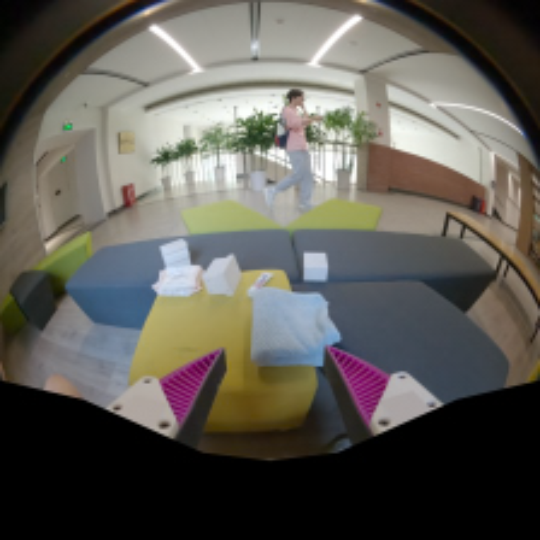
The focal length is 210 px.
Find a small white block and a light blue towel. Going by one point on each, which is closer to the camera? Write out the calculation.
Small white block: at (317, 266), depth ≈ 69.7 cm
Light blue towel: at (290, 329), depth ≈ 44.4 cm
Depths: 44.4 < 69.7
Closer: light blue towel
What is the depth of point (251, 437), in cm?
54.9
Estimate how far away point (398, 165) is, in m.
3.931
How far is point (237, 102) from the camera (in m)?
5.407
